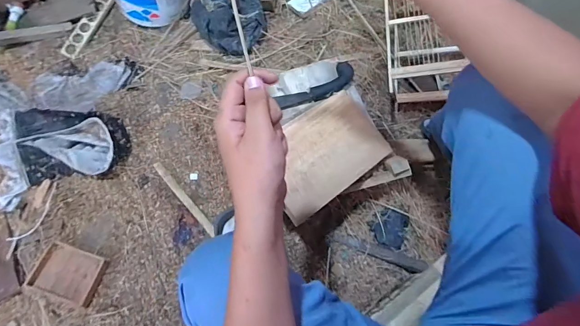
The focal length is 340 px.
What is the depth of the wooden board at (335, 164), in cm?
77.0
